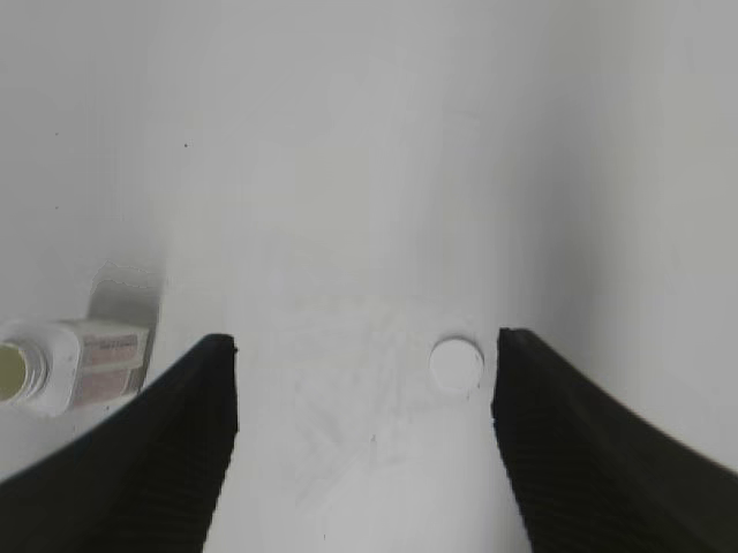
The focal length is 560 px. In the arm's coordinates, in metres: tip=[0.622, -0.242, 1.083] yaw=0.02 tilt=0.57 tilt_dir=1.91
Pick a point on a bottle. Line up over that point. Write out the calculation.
Bottle: pixel (62, 365)
Where the gripper would land: (441, 334)
Offset right in the image ≈ -0.233 m
Offset up in the image ≈ -0.014 m
Image right, in the arm's axes = (cos(yaw), sin(yaw)) = (cos(0.02), sin(0.02)) = (1.000, 0.020)
Image up, in the arm's axes = (-sin(yaw), cos(yaw)) = (-0.020, 1.000)
Move = offset right × image right + offset up × image up = -0.233 × (1.000, 0.020) + (-0.014) × (-0.020, 1.000) = (-0.233, -0.019) m
Goal = tip + move = (0.622, -0.242) + (-0.233, -0.019) = (0.389, -0.261) m
Length of the move = √((-0.233)² + (-0.019)²) = 0.234 m
Lined up before moving (within 0.02 m)? 0.234 ≥ 0.02, so no
